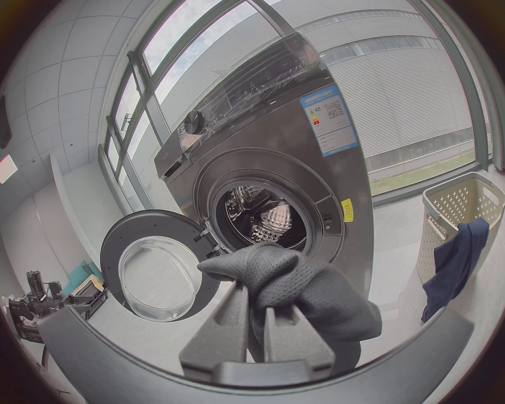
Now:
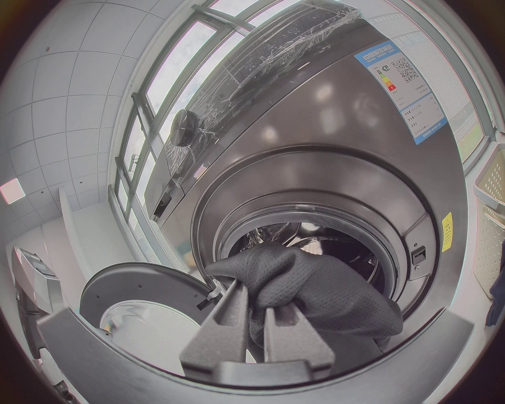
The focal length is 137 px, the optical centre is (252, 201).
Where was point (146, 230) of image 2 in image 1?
[137, 187]
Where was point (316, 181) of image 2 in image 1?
[266, 167]
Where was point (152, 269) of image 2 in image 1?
[163, 213]
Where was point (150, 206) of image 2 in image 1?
[161, 169]
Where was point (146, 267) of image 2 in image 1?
[158, 212]
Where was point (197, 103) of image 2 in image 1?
[204, 107]
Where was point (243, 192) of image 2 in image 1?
[229, 167]
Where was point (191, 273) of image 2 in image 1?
[189, 218]
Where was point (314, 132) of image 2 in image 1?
[266, 143]
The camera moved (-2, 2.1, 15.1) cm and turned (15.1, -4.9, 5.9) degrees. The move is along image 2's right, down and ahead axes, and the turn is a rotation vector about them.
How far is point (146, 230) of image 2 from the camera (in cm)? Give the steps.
Same point in image 1: (137, 187)
Lens distortion: too large to triangulate
Depth ≈ 205.7 cm
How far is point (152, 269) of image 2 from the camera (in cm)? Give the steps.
Same point in image 1: (163, 213)
Lens distortion: too large to triangulate
Depth ≈ 24.2 cm
